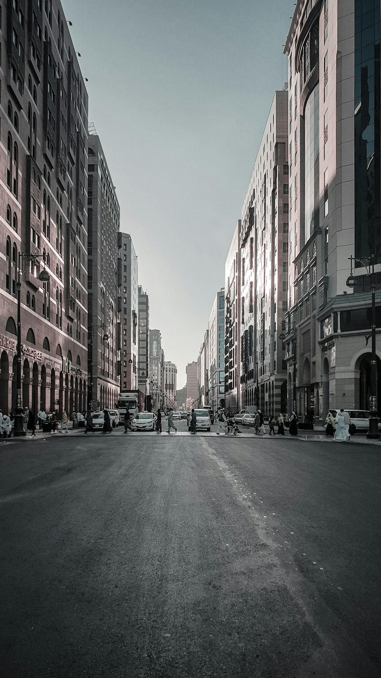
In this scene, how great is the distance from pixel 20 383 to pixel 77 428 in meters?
19.7

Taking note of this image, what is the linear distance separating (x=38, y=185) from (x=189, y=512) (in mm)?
44297

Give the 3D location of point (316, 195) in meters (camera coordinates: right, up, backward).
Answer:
(11.89, 13.55, -54.06)

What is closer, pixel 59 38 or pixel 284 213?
pixel 59 38

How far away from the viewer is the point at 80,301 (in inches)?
2857

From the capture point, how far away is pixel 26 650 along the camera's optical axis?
379 cm

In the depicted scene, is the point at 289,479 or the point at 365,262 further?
the point at 365,262

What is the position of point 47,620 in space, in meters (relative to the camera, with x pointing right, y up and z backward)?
(-1.08, -2.12, -4.30)

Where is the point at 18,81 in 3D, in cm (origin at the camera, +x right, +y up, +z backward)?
(-1250, 1866, -4138)

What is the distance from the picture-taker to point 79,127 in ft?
235

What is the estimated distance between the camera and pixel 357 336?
1714 inches

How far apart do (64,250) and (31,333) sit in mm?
18306

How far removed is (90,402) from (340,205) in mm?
44113

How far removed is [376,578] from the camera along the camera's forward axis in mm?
5320

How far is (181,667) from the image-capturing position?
3.54 m

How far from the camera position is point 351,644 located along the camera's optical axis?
3861 mm

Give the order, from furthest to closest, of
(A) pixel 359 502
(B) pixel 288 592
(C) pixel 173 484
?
(C) pixel 173 484 → (A) pixel 359 502 → (B) pixel 288 592

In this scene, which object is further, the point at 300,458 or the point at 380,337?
the point at 380,337

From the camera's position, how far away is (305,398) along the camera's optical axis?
6009 centimetres

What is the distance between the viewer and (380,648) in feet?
12.5

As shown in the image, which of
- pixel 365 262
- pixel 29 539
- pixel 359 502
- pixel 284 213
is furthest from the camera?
pixel 284 213

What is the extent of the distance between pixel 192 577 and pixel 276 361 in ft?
241

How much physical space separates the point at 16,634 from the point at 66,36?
227ft
